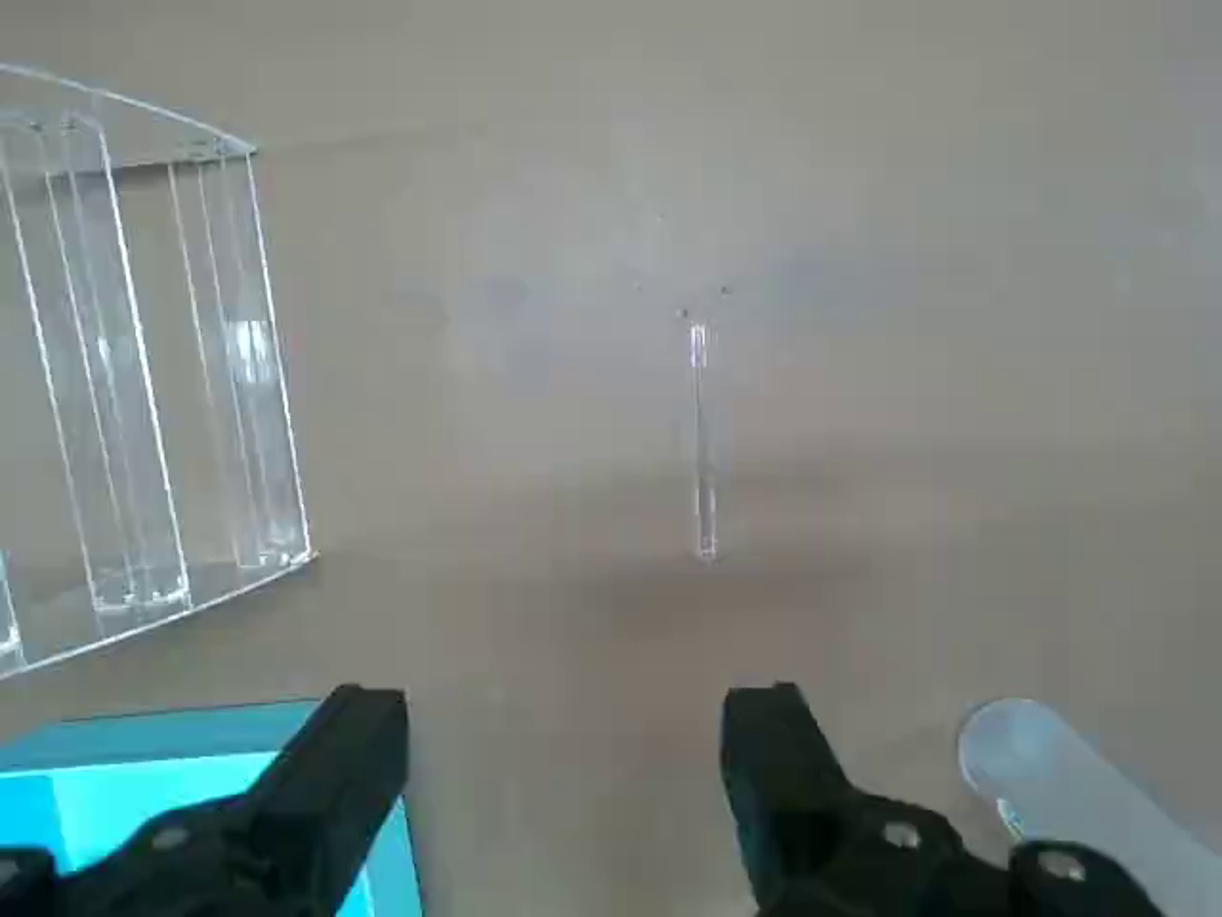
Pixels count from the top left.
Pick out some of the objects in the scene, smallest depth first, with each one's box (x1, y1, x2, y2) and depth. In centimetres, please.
1. translucent white plastic object: [959, 699, 1222, 917], 48.3 cm
2. translucent white plastic object: [687, 319, 718, 562], 54.3 cm
3. translucent white plastic object: [0, 65, 311, 674], 58.1 cm
4. blue box: [0, 701, 422, 917], 62.6 cm

